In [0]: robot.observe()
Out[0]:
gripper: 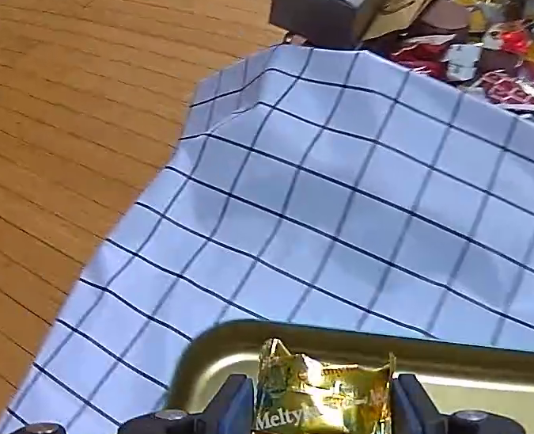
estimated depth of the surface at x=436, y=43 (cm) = 46.0
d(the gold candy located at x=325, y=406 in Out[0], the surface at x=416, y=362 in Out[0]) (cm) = 19.7
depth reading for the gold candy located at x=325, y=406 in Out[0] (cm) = 14.9
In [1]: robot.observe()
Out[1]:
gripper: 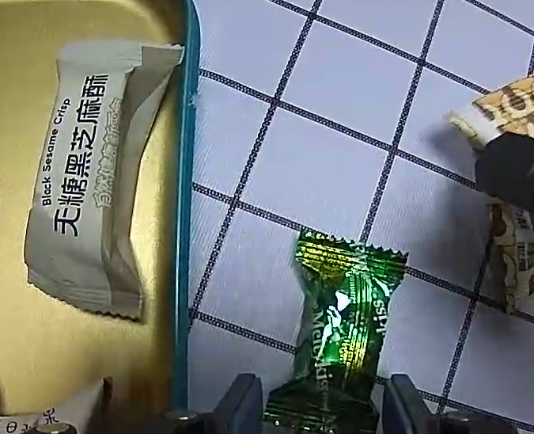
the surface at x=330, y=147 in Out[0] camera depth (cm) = 39.7
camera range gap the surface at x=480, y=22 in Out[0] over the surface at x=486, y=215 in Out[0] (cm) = 14.6
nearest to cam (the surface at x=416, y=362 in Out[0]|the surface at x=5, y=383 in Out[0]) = surface at x=416, y=362 in Out[0]
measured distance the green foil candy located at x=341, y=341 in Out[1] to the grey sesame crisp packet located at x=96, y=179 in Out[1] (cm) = 8.0
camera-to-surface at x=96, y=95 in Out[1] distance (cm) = 15.8
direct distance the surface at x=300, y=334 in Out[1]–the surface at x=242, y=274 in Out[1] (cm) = 2.5
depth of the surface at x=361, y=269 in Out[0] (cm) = 37.9
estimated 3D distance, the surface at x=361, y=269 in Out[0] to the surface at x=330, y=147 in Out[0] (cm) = 8.5
